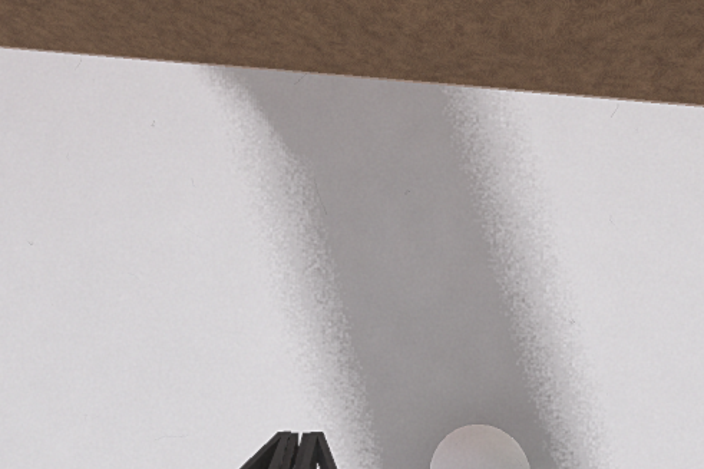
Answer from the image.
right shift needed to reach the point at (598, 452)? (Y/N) Y
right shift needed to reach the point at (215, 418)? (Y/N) N
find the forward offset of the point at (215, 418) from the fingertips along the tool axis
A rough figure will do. 11 cm
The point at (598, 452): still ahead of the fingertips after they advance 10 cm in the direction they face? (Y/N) N
